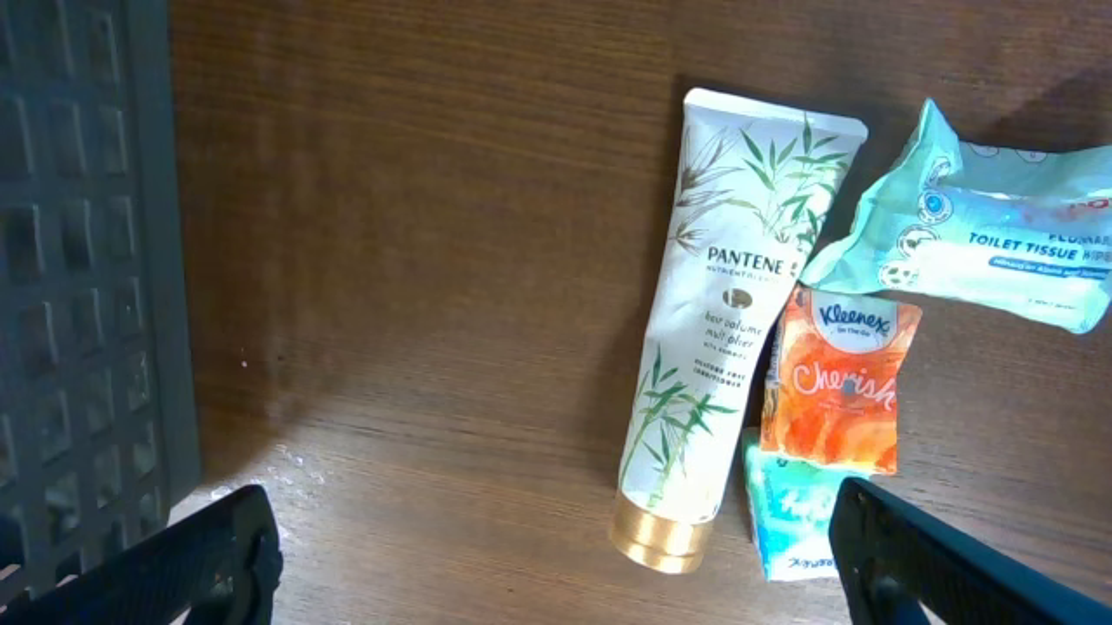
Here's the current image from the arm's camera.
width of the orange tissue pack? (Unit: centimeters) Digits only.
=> 5.0
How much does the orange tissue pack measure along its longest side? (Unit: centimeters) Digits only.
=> 7.2
